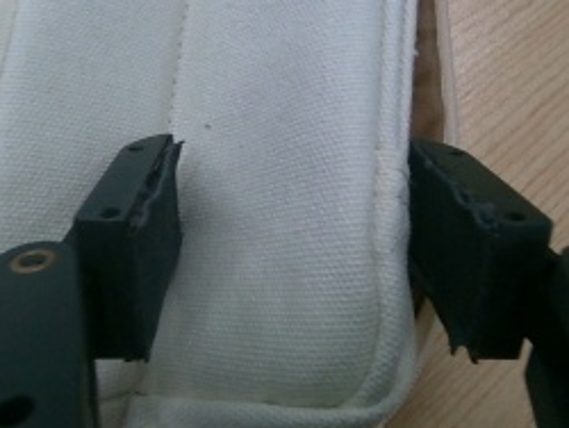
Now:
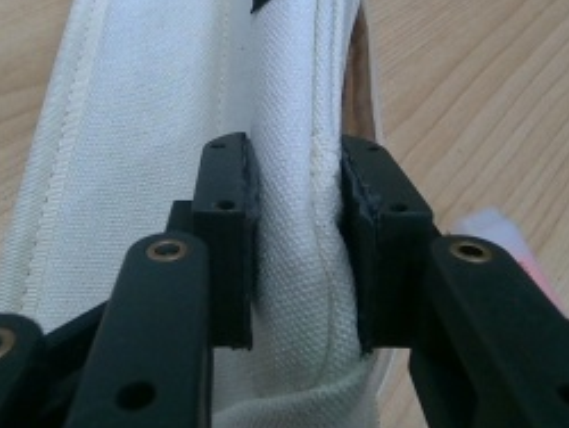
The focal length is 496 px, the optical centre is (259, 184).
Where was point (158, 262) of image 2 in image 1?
on the gripper
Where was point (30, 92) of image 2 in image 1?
hidden
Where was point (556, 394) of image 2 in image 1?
on the gripper
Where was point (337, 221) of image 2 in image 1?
moved
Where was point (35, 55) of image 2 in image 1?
hidden
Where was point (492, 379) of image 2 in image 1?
on the gripper
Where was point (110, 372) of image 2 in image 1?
on the gripper
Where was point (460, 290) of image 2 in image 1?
on the gripper
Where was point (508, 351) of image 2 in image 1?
on the gripper
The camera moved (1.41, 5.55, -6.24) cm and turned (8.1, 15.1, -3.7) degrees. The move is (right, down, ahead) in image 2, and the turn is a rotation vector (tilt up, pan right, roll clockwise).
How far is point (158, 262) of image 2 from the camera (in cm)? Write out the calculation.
Same point in image 1: it moves with the camera, so can't triangulate
Depth by eye ≈ 7.1 cm
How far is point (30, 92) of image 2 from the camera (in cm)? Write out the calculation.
Same point in image 1: hidden, so can't triangulate
Depth by eye ≈ 17.0 cm
